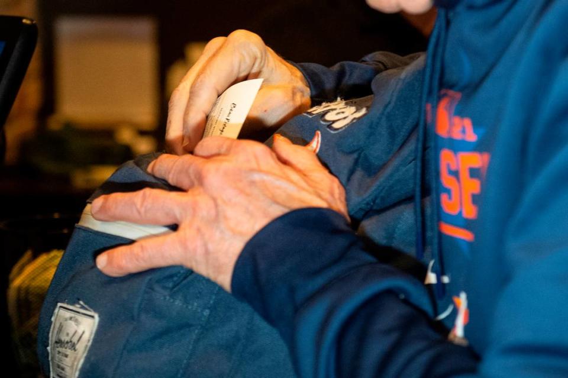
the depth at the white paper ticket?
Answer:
It's about 79.3 centimeters away.
